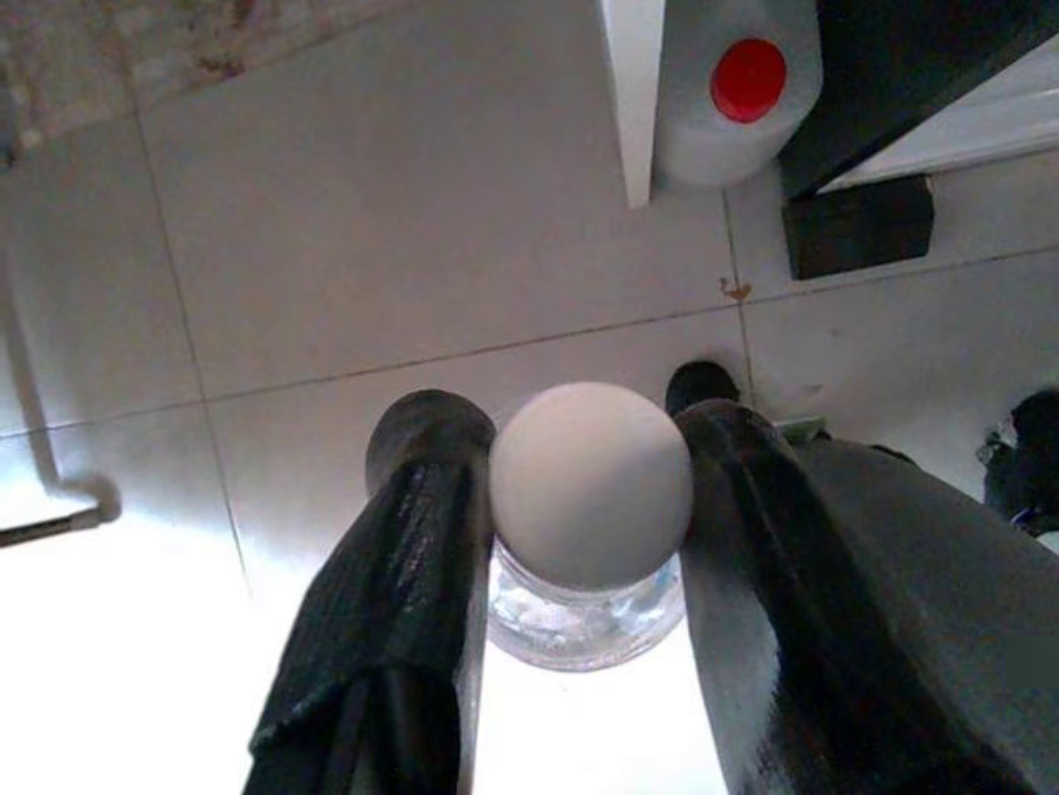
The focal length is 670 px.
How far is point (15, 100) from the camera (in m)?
0.716
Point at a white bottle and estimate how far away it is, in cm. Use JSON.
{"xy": [740, 78], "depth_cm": 41.6}
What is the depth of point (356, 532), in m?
0.067
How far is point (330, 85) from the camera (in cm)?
65.6
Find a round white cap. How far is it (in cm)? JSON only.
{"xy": [589, 464], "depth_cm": 8.5}
